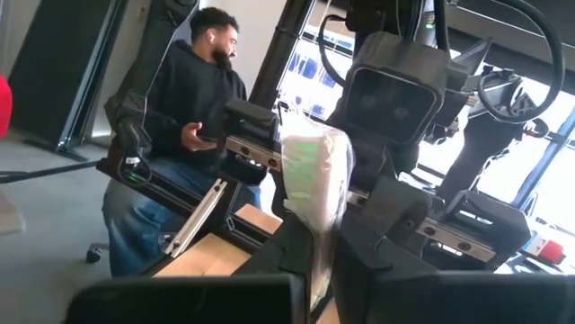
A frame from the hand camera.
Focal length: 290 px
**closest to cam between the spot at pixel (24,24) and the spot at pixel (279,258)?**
The spot at pixel (279,258)

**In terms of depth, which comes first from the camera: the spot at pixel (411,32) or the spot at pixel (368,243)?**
The spot at pixel (368,243)

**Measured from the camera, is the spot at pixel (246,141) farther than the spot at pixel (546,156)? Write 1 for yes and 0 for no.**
0

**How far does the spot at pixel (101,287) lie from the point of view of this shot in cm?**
3.4 cm

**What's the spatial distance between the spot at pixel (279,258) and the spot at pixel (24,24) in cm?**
279.4 cm

